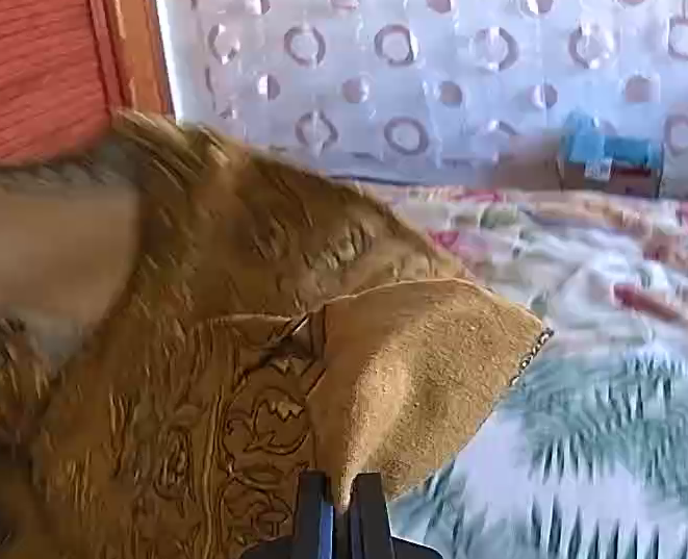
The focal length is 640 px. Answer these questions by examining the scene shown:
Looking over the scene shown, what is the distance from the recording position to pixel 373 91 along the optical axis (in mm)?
2086

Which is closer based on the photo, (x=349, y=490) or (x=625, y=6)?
(x=349, y=490)

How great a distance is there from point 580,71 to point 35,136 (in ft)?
5.051

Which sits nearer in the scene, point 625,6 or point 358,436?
point 358,436

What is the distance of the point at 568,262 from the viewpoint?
1.100 m

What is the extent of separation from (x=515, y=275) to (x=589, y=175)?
0.860 m

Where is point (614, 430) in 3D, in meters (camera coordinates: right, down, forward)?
(0.166, 0.090, 0.362)

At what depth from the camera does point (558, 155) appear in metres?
1.941

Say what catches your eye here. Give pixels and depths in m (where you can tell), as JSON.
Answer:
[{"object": "leaf-print bedspread", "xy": [635, 505], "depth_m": 0.307}, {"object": "golden-brown patterned garment", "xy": [156, 409]}]

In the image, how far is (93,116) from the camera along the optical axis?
1284 mm

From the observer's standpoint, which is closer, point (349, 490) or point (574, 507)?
point (349, 490)

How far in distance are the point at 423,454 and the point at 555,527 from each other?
0.215 m

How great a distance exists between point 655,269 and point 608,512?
0.866 m

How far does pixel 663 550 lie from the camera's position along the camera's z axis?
0.279 meters

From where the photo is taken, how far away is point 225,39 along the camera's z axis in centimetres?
217.8

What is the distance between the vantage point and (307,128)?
2232mm

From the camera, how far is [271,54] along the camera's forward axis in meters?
2.148

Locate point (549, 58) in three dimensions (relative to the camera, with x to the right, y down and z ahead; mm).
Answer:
(632, -691, 1849)
